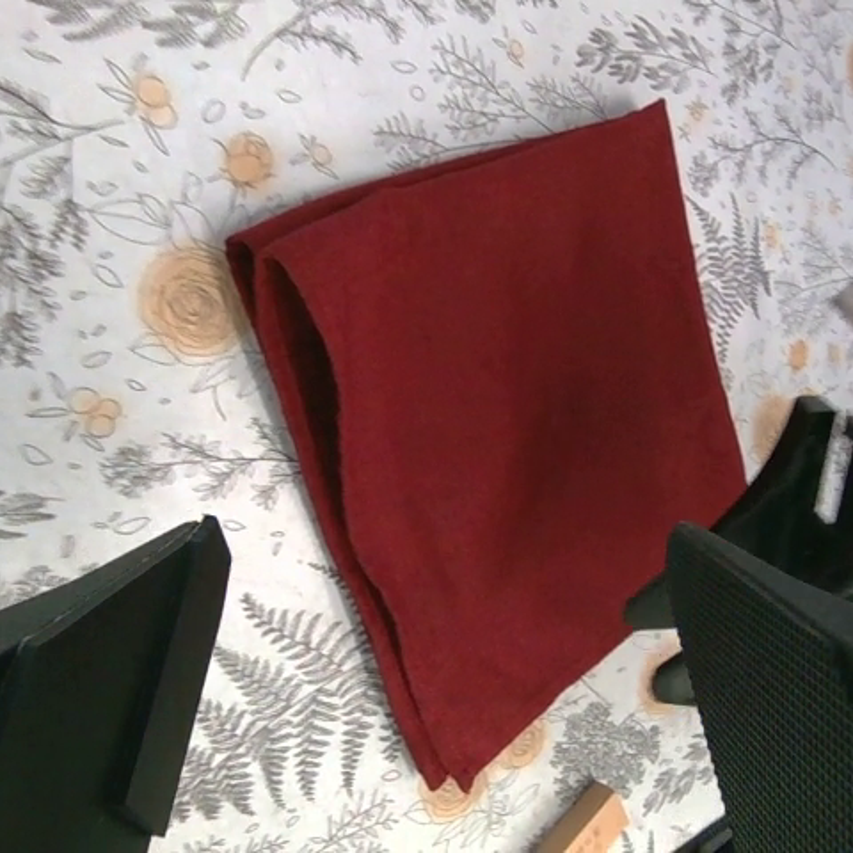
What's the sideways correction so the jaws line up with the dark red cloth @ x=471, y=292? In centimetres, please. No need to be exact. right by 1
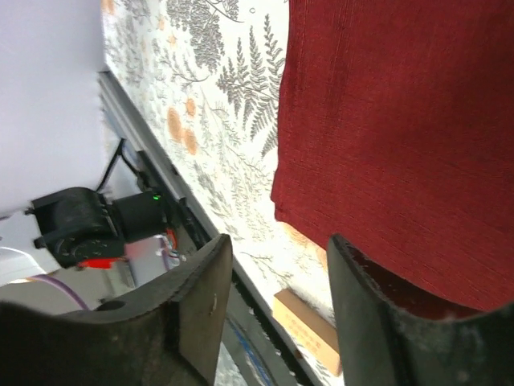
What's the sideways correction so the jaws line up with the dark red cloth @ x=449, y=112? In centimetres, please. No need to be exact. right by 7
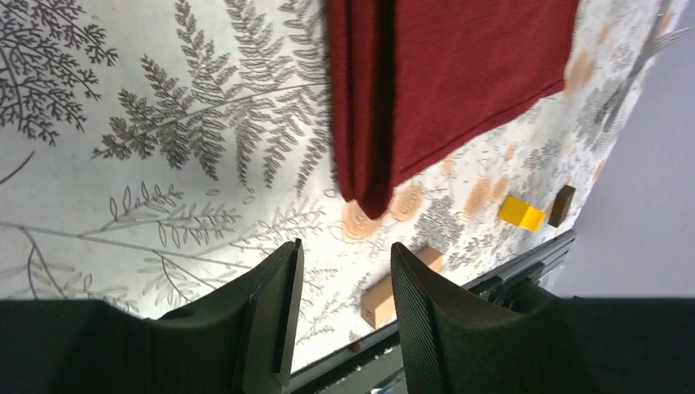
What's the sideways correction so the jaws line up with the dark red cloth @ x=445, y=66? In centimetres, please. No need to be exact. right by 5
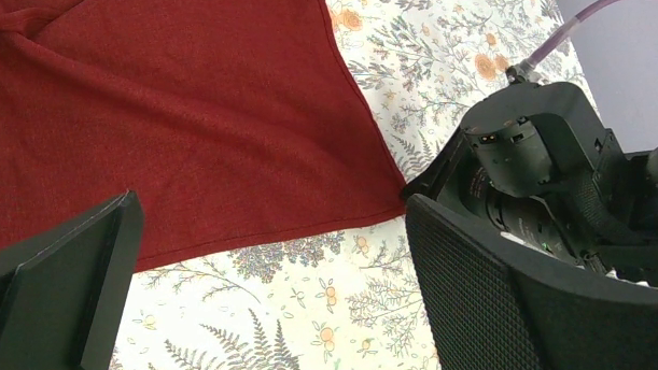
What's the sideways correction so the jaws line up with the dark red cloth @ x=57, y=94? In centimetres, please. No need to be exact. left by 17
